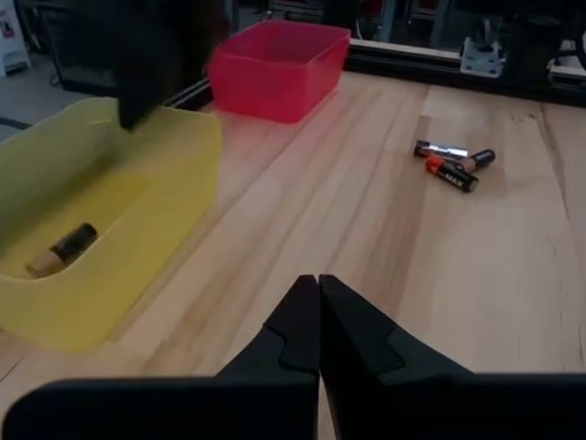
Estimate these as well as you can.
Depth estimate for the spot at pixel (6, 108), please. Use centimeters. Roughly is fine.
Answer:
about 239 centimeters
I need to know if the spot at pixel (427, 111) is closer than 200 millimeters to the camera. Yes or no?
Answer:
no
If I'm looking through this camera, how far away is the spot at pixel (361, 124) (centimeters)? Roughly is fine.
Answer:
about 46 centimeters
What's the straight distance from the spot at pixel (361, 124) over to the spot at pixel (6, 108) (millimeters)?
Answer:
about 2742 millimeters
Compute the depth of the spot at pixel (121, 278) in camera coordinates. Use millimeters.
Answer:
about 218 millimeters
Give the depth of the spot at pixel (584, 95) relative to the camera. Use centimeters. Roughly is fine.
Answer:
about 51 centimeters
